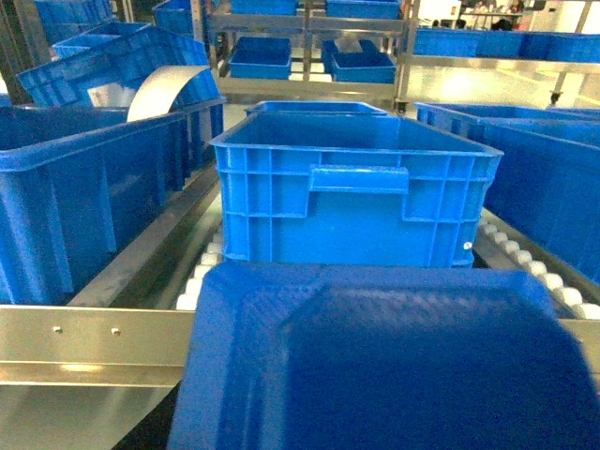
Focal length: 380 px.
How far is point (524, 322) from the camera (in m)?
0.066
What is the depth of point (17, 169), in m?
0.323
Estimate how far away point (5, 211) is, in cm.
34.1
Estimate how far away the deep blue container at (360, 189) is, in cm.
42.6
